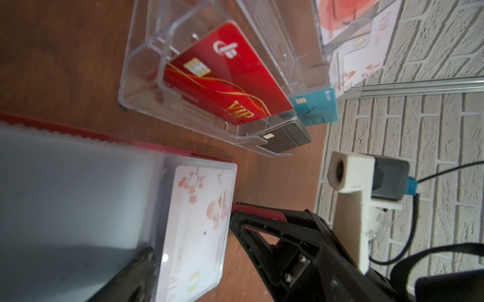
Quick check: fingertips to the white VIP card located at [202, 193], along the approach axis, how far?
2.9 cm
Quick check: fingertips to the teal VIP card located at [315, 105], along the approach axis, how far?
10.2 cm
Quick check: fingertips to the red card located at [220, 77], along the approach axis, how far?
3.4 cm
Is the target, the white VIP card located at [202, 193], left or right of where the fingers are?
Left
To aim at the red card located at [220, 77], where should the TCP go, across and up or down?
Left by 0.7 cm; up by 8.3 cm
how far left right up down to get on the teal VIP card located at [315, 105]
Right by 7.6 cm; up by 5.7 cm
